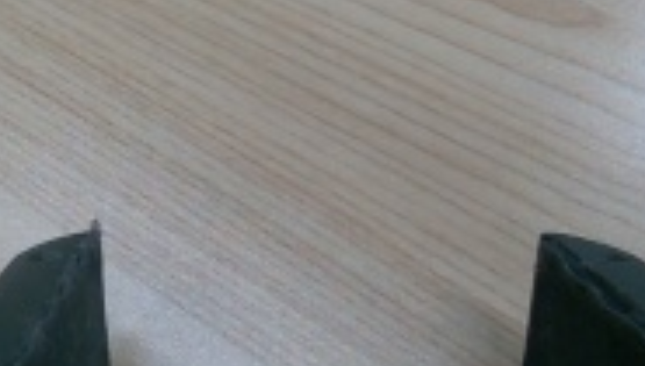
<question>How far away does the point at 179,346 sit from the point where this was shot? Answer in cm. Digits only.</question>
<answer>10.7</answer>
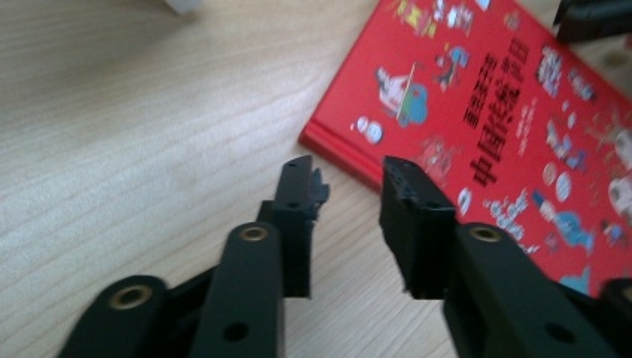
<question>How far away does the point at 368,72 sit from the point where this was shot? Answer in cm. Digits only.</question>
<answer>15.6</answer>
